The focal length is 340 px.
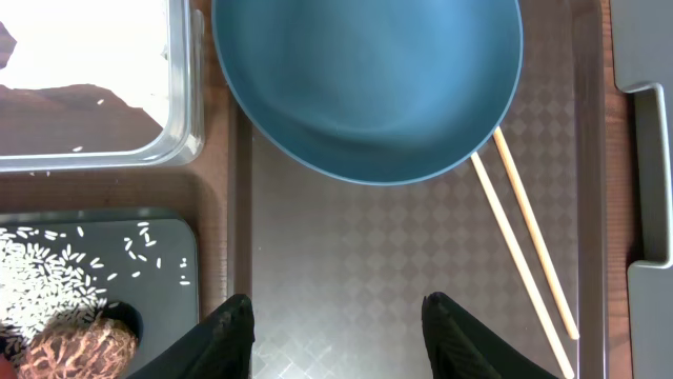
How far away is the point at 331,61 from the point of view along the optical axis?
25.5 centimetres

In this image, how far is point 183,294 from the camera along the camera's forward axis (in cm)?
23.1

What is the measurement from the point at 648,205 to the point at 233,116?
0.351 m

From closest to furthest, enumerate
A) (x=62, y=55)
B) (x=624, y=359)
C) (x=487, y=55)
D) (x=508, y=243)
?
(x=62, y=55) → (x=487, y=55) → (x=508, y=243) → (x=624, y=359)

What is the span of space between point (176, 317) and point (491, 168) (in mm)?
261

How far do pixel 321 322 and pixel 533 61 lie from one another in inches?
10.83

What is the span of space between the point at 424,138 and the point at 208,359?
0.229 m

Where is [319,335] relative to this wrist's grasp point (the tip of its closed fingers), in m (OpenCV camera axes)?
(-0.014, 0.072, 0.152)

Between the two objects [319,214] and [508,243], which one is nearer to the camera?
[319,214]

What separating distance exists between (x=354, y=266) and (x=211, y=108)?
0.153 meters

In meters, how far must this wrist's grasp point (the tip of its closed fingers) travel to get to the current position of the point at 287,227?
0.155

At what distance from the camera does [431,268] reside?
0.265 m

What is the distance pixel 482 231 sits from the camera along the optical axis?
274 millimetres

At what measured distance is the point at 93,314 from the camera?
220mm

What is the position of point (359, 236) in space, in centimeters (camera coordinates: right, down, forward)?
(1.5, 3.4, 25.5)

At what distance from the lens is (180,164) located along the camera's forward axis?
23.3 cm

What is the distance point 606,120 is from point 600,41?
69mm

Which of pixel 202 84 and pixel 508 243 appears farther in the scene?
pixel 508 243

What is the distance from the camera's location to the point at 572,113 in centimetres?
29.4

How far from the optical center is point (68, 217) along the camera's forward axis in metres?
0.221

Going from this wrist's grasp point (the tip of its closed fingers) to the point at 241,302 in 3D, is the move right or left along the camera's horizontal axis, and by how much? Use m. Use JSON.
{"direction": "left", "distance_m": 0.024}

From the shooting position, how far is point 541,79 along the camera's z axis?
11.37 inches

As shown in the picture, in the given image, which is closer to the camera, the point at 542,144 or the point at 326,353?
the point at 326,353

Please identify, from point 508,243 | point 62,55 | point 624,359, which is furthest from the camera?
point 624,359

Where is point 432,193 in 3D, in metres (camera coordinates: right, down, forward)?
(0.073, 0.002, 0.267)

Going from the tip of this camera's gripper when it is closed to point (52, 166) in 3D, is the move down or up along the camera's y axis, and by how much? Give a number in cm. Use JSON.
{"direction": "up", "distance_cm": 4.3}

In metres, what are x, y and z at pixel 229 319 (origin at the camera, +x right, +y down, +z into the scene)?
(-0.024, 0.029, 0.076)
